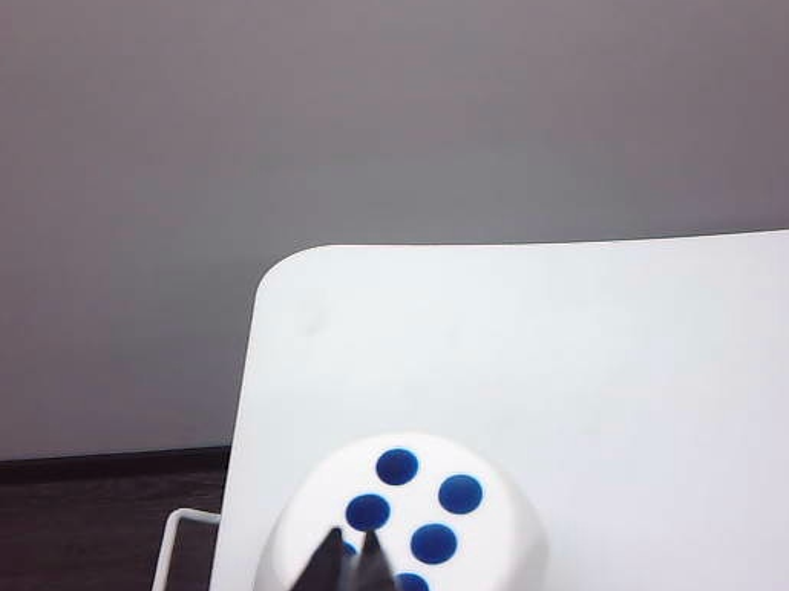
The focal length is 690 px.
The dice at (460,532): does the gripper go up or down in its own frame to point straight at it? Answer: down
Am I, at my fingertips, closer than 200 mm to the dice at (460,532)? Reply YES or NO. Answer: YES
